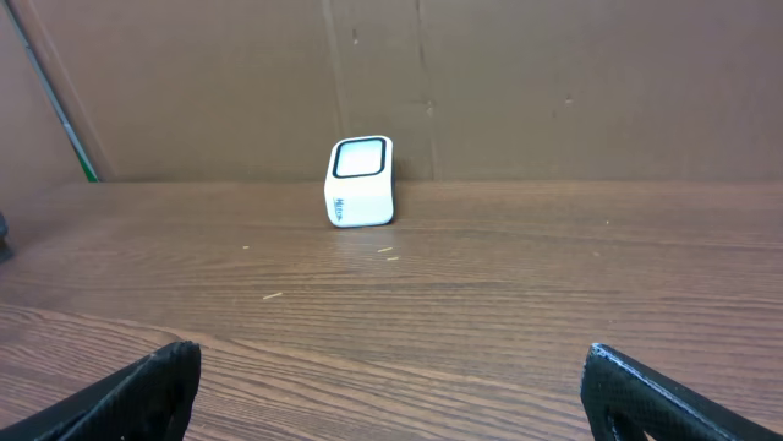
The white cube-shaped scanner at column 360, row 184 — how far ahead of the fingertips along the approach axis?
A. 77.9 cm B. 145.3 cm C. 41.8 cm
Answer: C
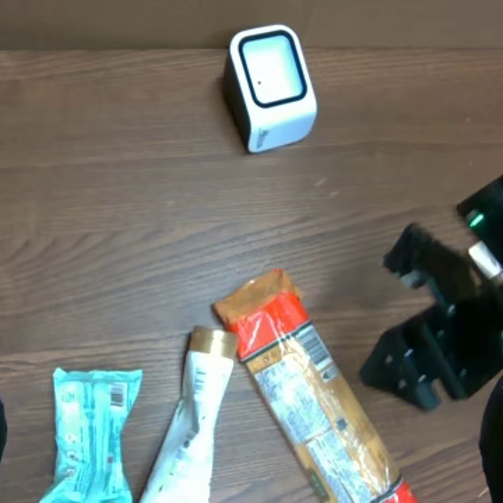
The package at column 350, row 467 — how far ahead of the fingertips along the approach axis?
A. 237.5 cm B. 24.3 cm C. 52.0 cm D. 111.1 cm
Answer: B
